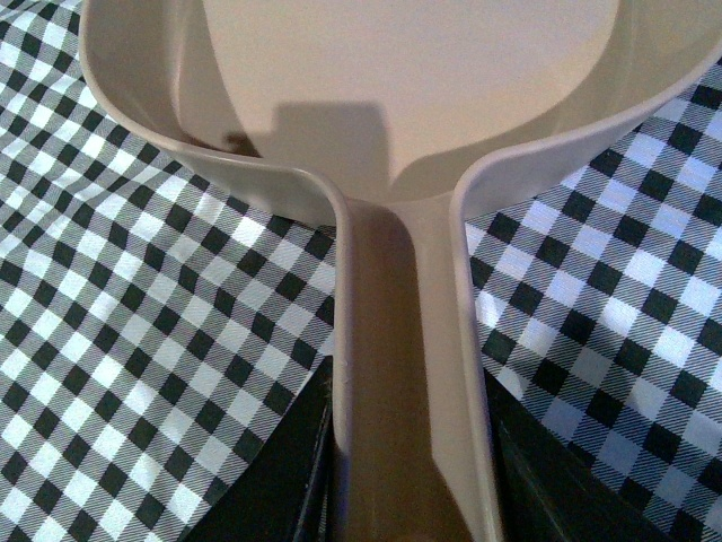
the pan at (419, 78) observed depth (inches) = 7.1
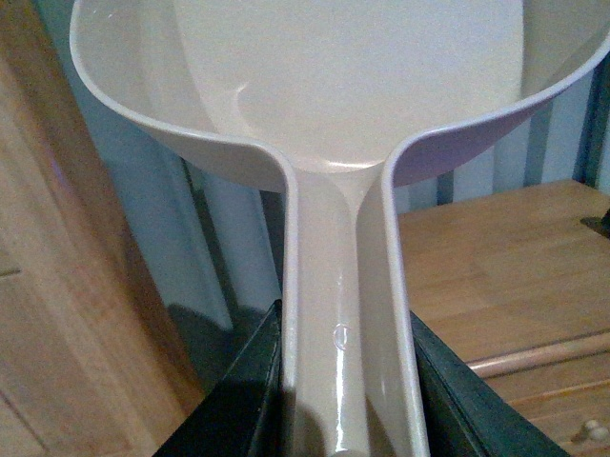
the cream dustpan at (335, 105) observed depth (inches) = 7.3
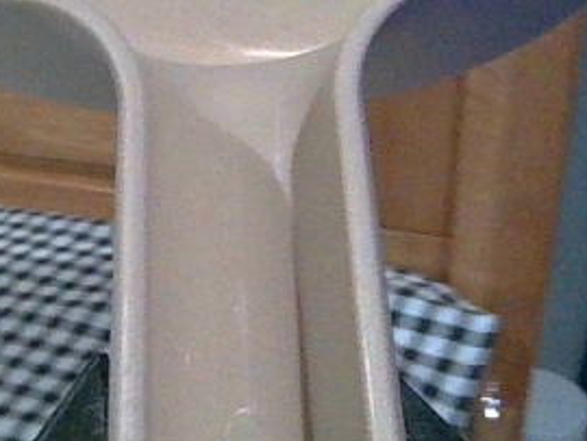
the spot at (164, 155) observed depth (inches) = 4.1
